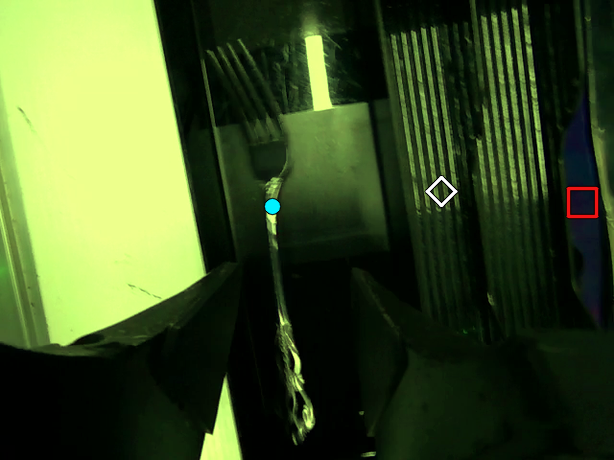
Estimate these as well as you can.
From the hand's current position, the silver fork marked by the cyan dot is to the left.
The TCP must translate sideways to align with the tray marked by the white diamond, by 7.6 centimetres to the right.
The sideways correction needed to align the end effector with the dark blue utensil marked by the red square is 14.7 centimetres to the right.
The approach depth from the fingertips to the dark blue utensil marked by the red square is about 5.4 centimetres.
